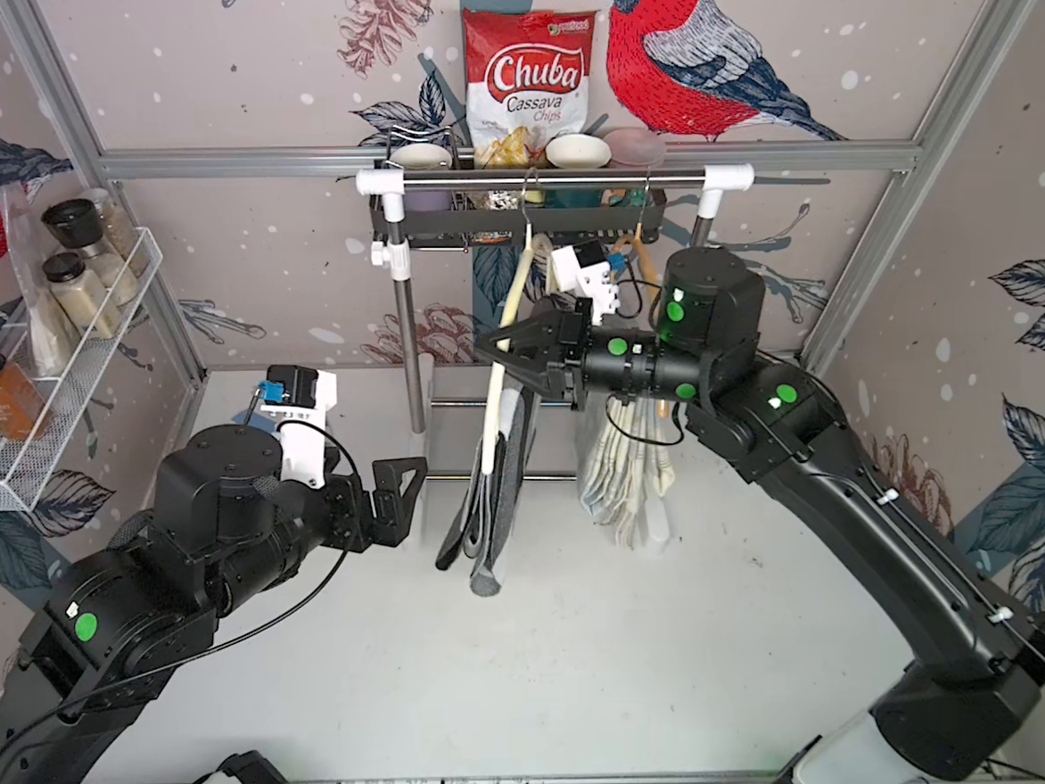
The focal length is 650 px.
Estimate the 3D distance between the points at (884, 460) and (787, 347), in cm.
29.9
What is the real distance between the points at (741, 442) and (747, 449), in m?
0.010
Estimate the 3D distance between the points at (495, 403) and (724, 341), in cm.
19.4
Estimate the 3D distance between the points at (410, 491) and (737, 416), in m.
0.264
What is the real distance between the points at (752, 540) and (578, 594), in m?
0.287
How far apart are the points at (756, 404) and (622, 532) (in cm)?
47.1
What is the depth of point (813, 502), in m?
0.462
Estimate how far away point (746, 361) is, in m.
0.506
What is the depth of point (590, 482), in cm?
79.7
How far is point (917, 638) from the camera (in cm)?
44.5
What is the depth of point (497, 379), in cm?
57.3
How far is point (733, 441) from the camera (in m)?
0.473
